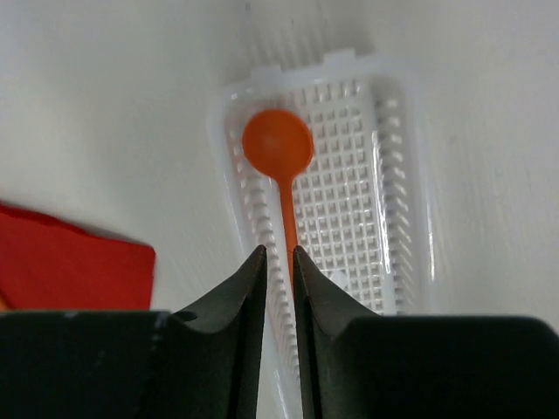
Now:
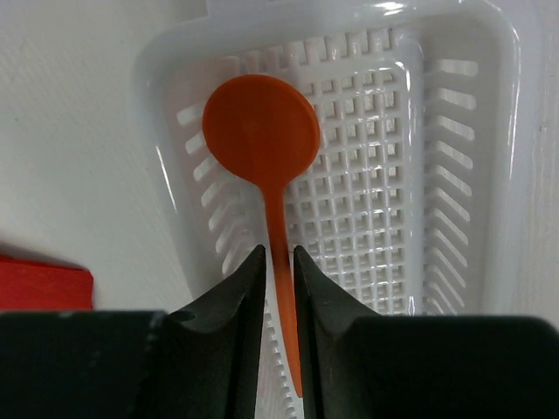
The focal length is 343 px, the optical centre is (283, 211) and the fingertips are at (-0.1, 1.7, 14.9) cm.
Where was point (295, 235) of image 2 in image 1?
[300, 216]
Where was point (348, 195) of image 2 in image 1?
[333, 186]
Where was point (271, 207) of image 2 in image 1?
[286, 194]
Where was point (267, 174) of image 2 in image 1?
[280, 171]
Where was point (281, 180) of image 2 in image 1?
[290, 175]
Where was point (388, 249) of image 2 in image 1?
[364, 226]
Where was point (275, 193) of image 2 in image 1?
[288, 184]
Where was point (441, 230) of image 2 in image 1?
[398, 212]
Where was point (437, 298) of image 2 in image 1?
[405, 278]
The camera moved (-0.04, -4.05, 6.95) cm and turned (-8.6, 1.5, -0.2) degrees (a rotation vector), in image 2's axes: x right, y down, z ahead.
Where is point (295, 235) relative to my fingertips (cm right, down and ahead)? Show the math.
In image 1: (300, 216)
Lens distortion: small
With the camera's turn undone = (300, 216) rotated by (8.6, -1.5, 0.2) degrees = (291, 164)
Parallax in y = 164 - 235 = -71 px
Pixels from centre = 164 - 211 = -47 px
Depth = (focal length × move down - pixels from centre × move ahead) / parallax = (343 × (-4.05) - (-47) × 6.95) / (-71) = (-1389.15 - (-326.65)) / (-71) = -1062.5 / (-71) = 15.0 cm
Right of the camera = (x - centre x) × depth / focal length = (295 - 283) × 15.0 / 343 = 0.5 cm
Down from the camera = (y - centre y) × depth / focal length = (235 - 211) × 15.0 / 343 = 1.0 cm
From the fingertips = (right, down, depth) - fingertips = (0.5, 1.0, 15.0) - (-0.1, 1.7, 14.9) = (0.6, -0.7, 0.1) cm
Between the fingers? yes
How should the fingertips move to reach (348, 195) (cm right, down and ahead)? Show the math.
In image 1: (333, 186)
Lens distortion: small
With the camera's turn undone = (333, 186) rotated by (8.6, -1.5, 0.2) degrees = (325, 134)
Parallax in y = 134 - 195 = -61 px
Pixels from centre = 134 - 211 = -77 px
Depth = (focal length × move down - pixels from centre × move ahead) / parallax = (343 × (-4.05) - (-77) × 6.95) / (-61) = (-1389.15 - (-535.15)) / (-61) = -854 / (-61) = 14.0 cm
Right of the camera = (x - centre x) × depth / focal length = (348 - 283) × 14.0 / 343 = 2.7 cm
Down from the camera = (y - centre y) × depth / focal length = (195 - 211) × 14.0 / 343 = -0.7 cm
From the fingertips = (right, down, depth) - fingertips = (2.7, -0.7, 14.0) - (-0.1, 1.7, 14.9) = (2.8, -2.4, -0.9) cm
Between the fingers? no
